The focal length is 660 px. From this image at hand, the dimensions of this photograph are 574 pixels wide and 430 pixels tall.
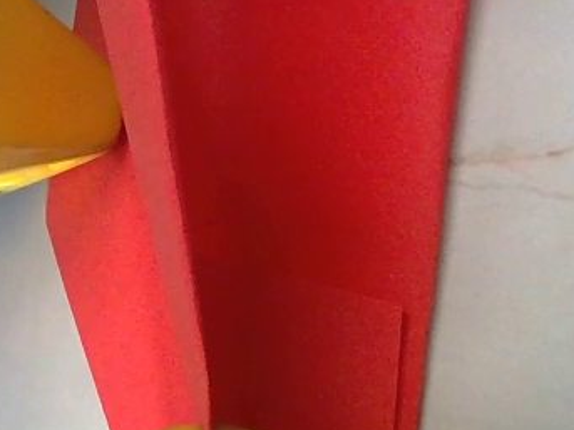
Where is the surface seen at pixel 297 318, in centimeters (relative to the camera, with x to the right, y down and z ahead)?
(0.1, 1.5, 9.7)

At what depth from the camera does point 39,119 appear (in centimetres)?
11.2

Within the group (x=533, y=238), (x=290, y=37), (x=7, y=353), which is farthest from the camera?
(x=7, y=353)

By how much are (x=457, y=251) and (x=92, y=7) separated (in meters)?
0.099

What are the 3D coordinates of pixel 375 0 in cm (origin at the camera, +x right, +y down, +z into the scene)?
(1.2, -2.9, 9.2)

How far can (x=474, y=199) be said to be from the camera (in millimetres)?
82

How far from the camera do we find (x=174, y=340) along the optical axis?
4.46 inches

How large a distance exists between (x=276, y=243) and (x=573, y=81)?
0.146 ft

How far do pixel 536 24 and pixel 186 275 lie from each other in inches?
2.30

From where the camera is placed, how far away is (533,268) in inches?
3.04

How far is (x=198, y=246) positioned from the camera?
0.358 ft

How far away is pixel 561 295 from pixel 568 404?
0.038 ft

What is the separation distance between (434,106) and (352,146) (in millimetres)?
12

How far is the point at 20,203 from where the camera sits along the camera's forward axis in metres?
0.157

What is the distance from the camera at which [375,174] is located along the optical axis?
91mm

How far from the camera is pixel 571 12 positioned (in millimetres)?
77

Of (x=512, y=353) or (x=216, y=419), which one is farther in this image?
(x=216, y=419)

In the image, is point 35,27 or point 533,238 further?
point 35,27

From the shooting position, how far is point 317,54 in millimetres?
97

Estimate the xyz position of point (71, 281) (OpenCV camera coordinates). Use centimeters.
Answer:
(-4.7, 1.4, 13.7)

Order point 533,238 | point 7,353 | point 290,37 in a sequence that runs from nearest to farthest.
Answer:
point 533,238 < point 290,37 < point 7,353
